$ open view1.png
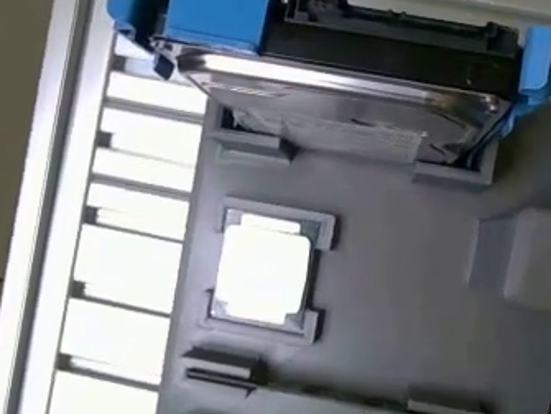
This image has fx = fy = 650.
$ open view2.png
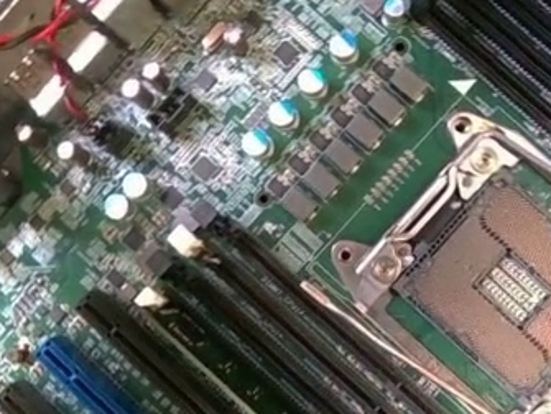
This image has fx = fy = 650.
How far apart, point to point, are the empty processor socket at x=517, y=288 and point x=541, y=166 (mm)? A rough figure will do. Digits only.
39

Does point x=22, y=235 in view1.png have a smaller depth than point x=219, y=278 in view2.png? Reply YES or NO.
NO

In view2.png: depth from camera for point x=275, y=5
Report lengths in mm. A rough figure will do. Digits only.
220

